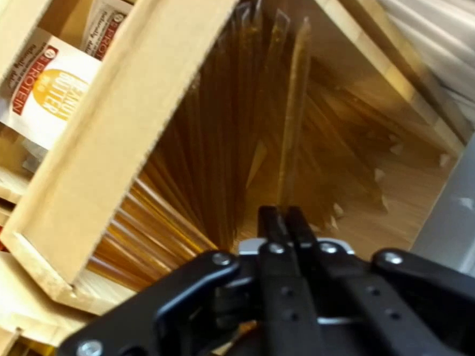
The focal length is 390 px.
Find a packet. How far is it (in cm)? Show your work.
Position in the image: (33, 104)
Edges: (17, 131), (69, 45)
Size in the image = √((69 − 17)² + (131 − 45)²) = 100 px
Physical size ≈ 6.7 cm
Depth = focal length × physical size ÷ size in the image = 390 × 6.7 ÷ 100 = 26.1 cm
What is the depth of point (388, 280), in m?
0.12
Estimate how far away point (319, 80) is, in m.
0.21
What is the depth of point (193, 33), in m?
0.16
